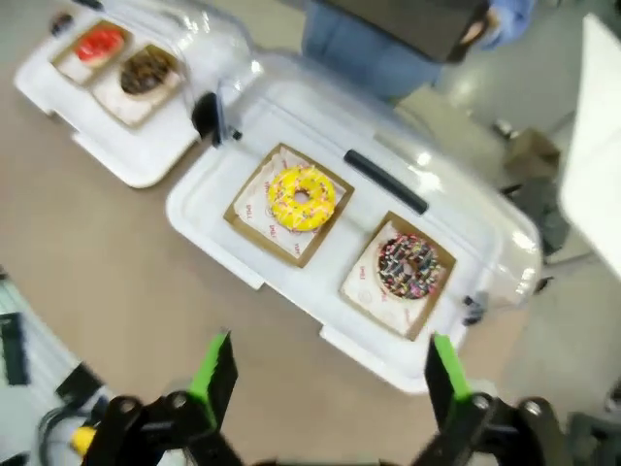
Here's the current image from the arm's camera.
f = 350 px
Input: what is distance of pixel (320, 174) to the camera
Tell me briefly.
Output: Roughly 484 millimetres from the viewpoint.
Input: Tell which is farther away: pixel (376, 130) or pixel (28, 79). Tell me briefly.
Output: Pixel (28, 79), by depth.
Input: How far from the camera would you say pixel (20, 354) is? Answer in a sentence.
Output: The camera is 506 millimetres from pixel (20, 354).
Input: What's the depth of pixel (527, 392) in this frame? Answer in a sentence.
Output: I'd say 1329 millimetres.
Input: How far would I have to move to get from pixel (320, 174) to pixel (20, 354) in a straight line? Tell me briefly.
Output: approx 682 millimetres
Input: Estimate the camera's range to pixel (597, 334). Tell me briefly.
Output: 1460 millimetres.
